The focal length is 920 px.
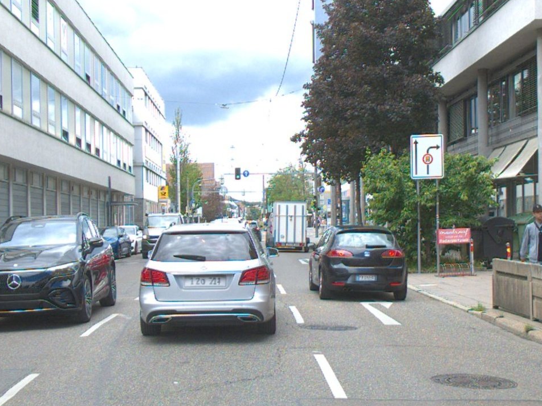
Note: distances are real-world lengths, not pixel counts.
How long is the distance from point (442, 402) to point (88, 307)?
7.95 m

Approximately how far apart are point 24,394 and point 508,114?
29.2 meters

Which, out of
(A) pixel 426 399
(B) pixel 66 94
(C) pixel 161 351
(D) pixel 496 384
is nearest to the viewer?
(A) pixel 426 399

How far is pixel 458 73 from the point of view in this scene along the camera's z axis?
38255mm

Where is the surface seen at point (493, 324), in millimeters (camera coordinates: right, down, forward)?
(3358, 1759, 13882)

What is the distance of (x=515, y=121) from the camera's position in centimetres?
3442

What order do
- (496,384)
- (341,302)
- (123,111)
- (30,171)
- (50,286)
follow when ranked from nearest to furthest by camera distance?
(496,384), (50,286), (341,302), (30,171), (123,111)

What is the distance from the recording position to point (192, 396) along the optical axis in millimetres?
8219

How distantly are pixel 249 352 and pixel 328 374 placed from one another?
1.76m

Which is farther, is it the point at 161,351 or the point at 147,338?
the point at 147,338

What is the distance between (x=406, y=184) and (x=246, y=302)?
15.2 m

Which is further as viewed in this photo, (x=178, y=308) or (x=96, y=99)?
(x=96, y=99)

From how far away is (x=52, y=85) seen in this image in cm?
4454

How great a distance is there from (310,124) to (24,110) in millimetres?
13233

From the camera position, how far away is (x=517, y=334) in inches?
503

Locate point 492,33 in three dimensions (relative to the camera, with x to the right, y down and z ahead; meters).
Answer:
(7.89, -5.76, 33.03)

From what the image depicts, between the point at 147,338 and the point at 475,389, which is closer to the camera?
the point at 475,389

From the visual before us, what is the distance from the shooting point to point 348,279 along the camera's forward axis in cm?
1748

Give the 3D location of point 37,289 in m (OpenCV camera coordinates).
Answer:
(-3.62, 1.28, 14.24)

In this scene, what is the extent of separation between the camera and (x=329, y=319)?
47.3 ft

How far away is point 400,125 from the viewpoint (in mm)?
33891

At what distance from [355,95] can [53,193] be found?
2028cm

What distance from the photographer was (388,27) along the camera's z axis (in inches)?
1333
